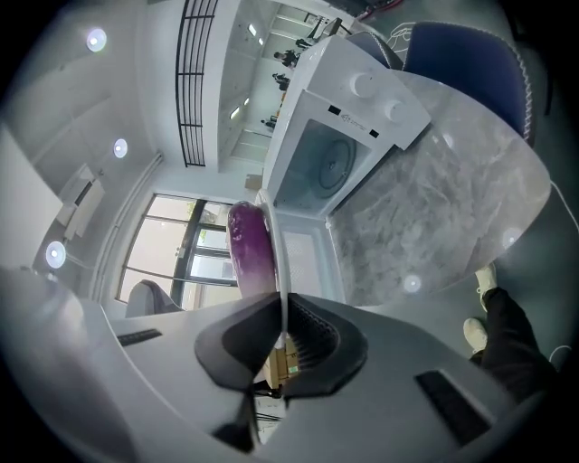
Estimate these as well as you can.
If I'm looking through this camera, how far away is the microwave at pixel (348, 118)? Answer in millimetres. approximately 206 mm
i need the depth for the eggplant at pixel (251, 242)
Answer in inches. approximately 4.4 in
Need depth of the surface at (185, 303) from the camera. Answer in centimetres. approximately 269.3 cm
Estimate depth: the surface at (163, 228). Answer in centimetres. approximately 320.6 cm
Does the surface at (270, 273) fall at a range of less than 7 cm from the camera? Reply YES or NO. NO
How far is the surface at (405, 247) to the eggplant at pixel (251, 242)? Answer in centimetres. approximately 30.2 cm
